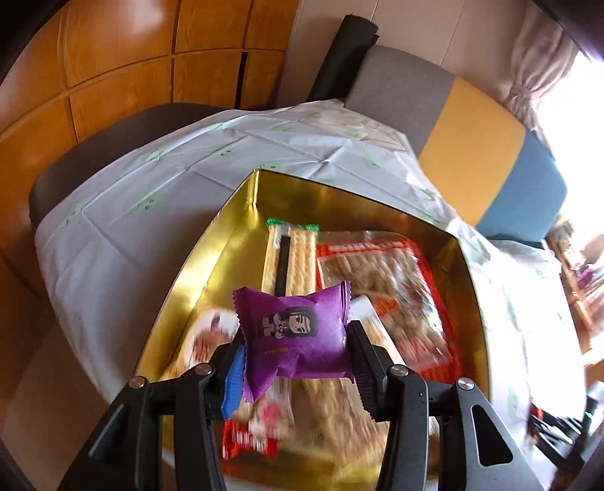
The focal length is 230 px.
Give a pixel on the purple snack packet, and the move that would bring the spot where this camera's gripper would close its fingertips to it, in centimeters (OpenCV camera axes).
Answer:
[296,332], offset (-0.1, -0.7, -3.9)

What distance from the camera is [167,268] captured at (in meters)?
0.204

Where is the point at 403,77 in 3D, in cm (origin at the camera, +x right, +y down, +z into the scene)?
(39.9, -71.8, 61.3)

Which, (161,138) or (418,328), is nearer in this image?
(418,328)

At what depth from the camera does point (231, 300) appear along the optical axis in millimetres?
199

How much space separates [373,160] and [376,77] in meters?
0.585

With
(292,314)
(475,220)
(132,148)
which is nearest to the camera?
(292,314)

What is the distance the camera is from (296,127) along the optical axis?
45.6 centimetres

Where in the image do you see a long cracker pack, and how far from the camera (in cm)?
(291, 252), 22.1 cm

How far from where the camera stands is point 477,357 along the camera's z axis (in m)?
0.162

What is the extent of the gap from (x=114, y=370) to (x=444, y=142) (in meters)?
1.059

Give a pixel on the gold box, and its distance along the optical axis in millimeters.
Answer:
(241, 212), 248 millimeters

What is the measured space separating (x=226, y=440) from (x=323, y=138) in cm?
49.1

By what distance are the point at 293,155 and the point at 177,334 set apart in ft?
1.099

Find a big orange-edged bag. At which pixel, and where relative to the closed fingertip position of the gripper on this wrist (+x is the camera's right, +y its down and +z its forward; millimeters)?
(389, 280), offset (89, -18, 89)

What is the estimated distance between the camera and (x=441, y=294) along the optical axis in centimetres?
24.9

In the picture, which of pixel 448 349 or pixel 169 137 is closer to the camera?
pixel 448 349

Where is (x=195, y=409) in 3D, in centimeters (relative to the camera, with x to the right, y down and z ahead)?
(-3.0, 4.2, 5.2)

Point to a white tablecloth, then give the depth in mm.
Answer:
(151,181), 274 mm

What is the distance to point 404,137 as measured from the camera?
0.668 m

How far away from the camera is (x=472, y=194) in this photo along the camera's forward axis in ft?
2.370

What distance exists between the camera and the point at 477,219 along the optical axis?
2.489 ft

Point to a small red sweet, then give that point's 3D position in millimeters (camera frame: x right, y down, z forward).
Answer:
[245, 439], at (-37, 119, 120)
